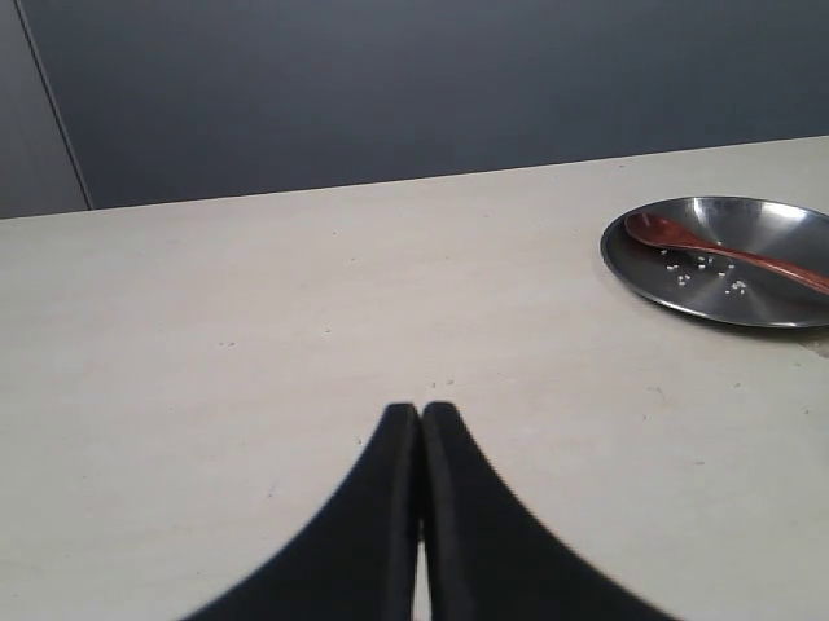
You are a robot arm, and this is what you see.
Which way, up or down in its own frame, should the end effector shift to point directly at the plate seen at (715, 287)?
Down
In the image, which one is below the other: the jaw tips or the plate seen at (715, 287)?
The jaw tips
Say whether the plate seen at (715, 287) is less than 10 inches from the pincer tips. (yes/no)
No
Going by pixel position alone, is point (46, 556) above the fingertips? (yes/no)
No
